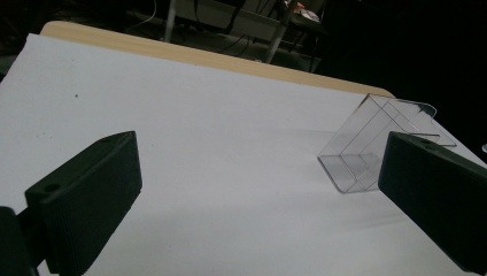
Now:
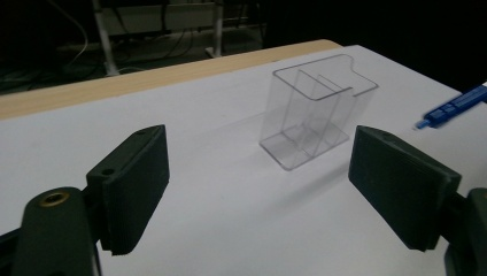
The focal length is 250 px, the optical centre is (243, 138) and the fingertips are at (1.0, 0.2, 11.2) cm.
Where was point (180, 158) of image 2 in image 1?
[242, 141]
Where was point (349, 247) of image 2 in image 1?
out of view
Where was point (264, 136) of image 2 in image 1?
[323, 153]
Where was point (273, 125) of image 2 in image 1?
[335, 147]
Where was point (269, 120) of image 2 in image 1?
[334, 140]
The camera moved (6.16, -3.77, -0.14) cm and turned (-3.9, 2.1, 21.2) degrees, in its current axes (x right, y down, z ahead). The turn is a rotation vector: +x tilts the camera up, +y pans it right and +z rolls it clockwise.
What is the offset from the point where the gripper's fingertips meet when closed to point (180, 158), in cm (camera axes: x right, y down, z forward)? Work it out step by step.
Match in image 1: (242, 141)
Lens distortion: small
With the camera's turn undone = (242, 141) rotated by (3.9, -2.1, -21.2) degrees = (231, 126)
Shift in x = 231 - 180 = 51 px
Pixels from centre = 231 - 243 = -12 px
Depth = (focal length × move right - pixels from centre × move ahead) / shift = (250 × 6.16 - (-12) × (-0.14)) / 51 = (1540 - 1.68) / 51 = 1538.32 / 51 = 30.2 cm
Right of the camera = (x - centre x) × depth / focal length = (180 - 243) × 30.2 / 250 = -7.6 cm
Down from the camera = (y - centre y) × depth / focal length = (158 - 138) × 30.2 / 250 = 2.4 cm
Offset = (right, down, depth) - fingertips = (-7.6, 2.4, 30.2) - (1.0, 0.2, 11.2) = (-8.6, 2.2, 19.0) cm
Would the fingertips close on that exact spot? no
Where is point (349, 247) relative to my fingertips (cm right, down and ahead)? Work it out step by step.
Match in image 1: out of view, so can't triangulate
Depth ≈ 23.6 cm
Right of the camera = (x - centre x) × depth / focal length = (349 - 243) × 23.6 / 250 = 10.0 cm
Down from the camera = (y - centre y) × depth / focal length = (247 - 138) × 23.6 / 250 = 10.3 cm
Offset = (right, down, depth) - fingertips = (10.0, 10.3, 23.6) - (1.0, 0.2, 11.2) = (9.0, 10.1, 12.4) cm
Would the fingertips close on that exact spot? no
